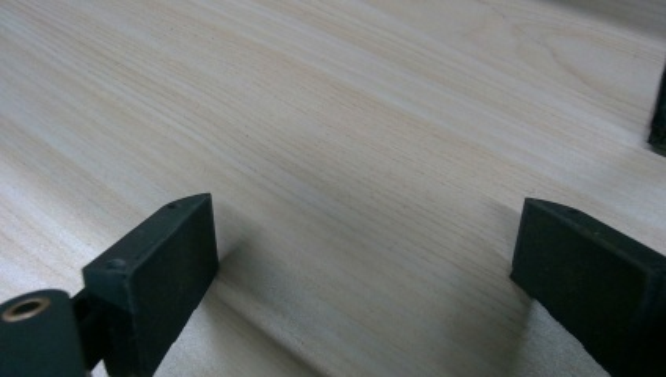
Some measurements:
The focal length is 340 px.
Question: Now find how far pixel (x=325, y=324) is from pixel (x=446, y=255).
(A) 0.078 m
(B) 0.052 m
(C) 0.117 m
Answer: B

Question: Say whether pixel (x=84, y=201) is located less than 0.2 m from the camera that shot this.
(A) No
(B) Yes
Answer: B

Question: What's the as-the-crow-flies distance from pixel (x=102, y=90) to pixel (x=184, y=40)?
(A) 0.050 m
(B) 0.094 m
Answer: A

Question: Tell me the distance between the camera and pixel (x=102, y=90).
(A) 1.099 m
(B) 0.169 m
(C) 0.588 m
(D) 0.315 m
Answer: B

Question: What's the z-distance of pixel (x=446, y=255) from the camera?
(A) 0.203 m
(B) 0.083 m
(C) 0.319 m
(D) 0.130 m
Answer: D

Question: How much further from the camera does pixel (x=184, y=40) appear to be than pixel (x=325, y=324)?
(A) 0.032 m
(B) 0.070 m
Answer: B

Question: For this image, determine the depth of pixel (x=635, y=112).
(A) 0.164 m
(B) 0.316 m
Answer: A

Question: Distance between pixel (x=252, y=74) and pixel (x=84, y=201) please
(A) 0.265 m
(B) 0.158 m
(C) 0.095 m
(D) 0.443 m
Answer: C

